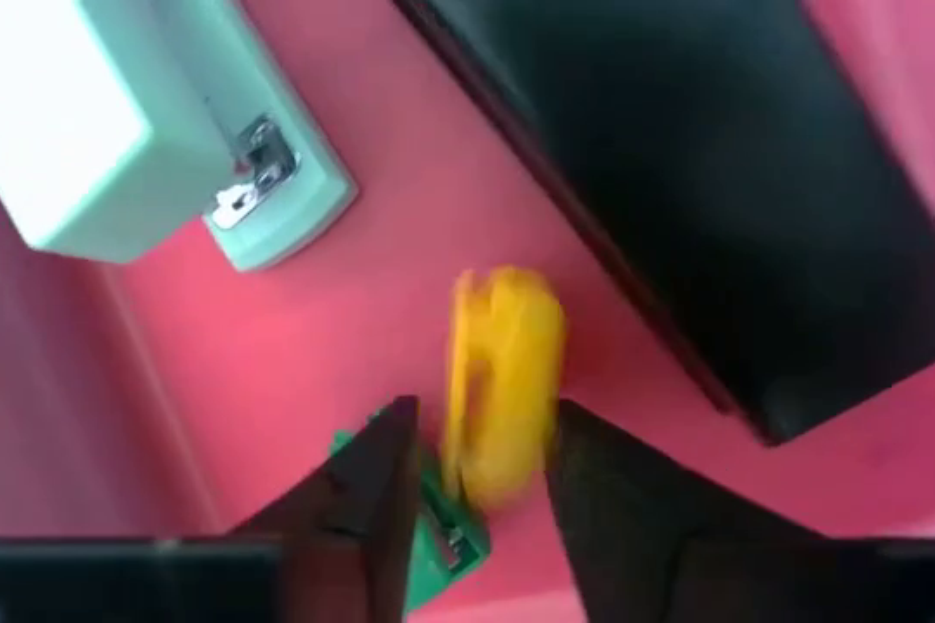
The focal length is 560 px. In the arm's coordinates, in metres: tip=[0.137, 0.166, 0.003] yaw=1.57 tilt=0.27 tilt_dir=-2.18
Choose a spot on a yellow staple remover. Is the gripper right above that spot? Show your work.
Yellow staple remover: at (502, 385)
Spot straight below the gripper: (477, 415)
Error right in the picture ≈ 0.006 m
Error up in the picture ≈ 0.011 m
Picture right, in the arm's axes = (cos(yaw), sin(yaw)) = (cos(1.57), sin(1.57)) = (0.001, 1.000)
Picture up, in the arm's axes = (-sin(yaw), cos(yaw)) = (-1.000, 0.001)
Move = error right · picture right + error up · picture up = 0.006 · (0.001, 1.000) + 0.011 · (-1.000, 0.001) = (-0.011, 0.006) m
Goal = tip + move = (0.137, 0.166) + (-0.011, 0.006) = (0.126, 0.172) m
Length of the move = √((-0.011)² + 0.006²) = 0.013 m
Lined up (within 0.02 m)? 0.013 < 0.02, so yes
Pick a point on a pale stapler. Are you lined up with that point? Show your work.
Pale stapler: at (127, 130)
Spot straight below the gripper: (477, 415)
Error right in the picture ≈ -0.039 m
Error up in the picture ≈ 0.050 m
Picture right, in the arm's axes = (cos(yaw), sin(yaw)) = (cos(1.57), sin(1.57)) = (0.001, 1.000)
Picture up, in the arm's axes = (-sin(yaw), cos(yaw)) = (-1.000, 0.001)
Move = error right · picture right + error up · picture up = -0.039 · (0.001, 1.000) + 0.050 · (-1.000, 0.001) = (-0.050, -0.039) m
Goal = tip + move = (0.137, 0.166) + (-0.050, -0.039) = (0.087, 0.127) m
Length of the move = √((-0.050)² + (-0.039)²) = 0.063 m
Lined up (within 0.02 m)? 0.063 ≥ 0.02, so no
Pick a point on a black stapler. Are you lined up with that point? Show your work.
Black stapler: at (733, 191)
Spot straight below the gripper: (477, 415)
Error right in the picture ≈ 0.032 m
Error up in the picture ≈ 0.042 m
Picture right, in the arm's axes = (cos(yaw), sin(yaw)) = (cos(1.57), sin(1.57)) = (0.001, 1.000)
Picture up, in the arm's axes = (-sin(yaw), cos(yaw)) = (-1.000, 0.001)
Move = error right · picture right + error up · picture up = 0.032 · (0.001, 1.000) + 0.042 · (-1.000, 0.001) = (-0.042, 0.032) m
Goal = tip + move = (0.137, 0.166) + (-0.042, 0.032) = (0.095, 0.198) m
Length of the move = √((-0.042)² + 0.032²) = 0.053 m
Lined up (within 0.02 m)? 0.053 ≥ 0.02, so no
